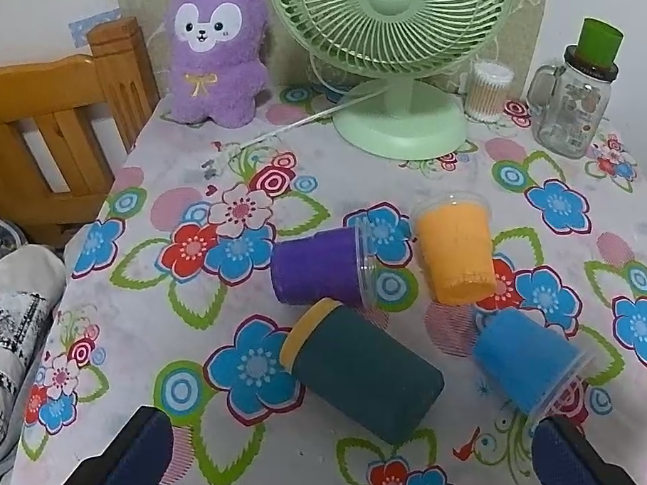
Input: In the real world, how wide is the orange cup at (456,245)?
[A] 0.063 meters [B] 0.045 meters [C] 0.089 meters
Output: [A]
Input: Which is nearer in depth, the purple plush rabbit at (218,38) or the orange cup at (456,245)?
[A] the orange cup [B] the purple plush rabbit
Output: [A]
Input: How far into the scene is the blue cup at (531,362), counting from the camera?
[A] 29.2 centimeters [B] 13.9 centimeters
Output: [A]
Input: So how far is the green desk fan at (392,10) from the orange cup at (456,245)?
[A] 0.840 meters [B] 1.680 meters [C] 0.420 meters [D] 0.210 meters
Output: [D]
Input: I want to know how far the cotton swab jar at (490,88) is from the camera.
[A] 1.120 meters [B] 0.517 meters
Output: [B]
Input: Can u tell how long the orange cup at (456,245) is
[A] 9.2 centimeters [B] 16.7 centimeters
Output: [A]
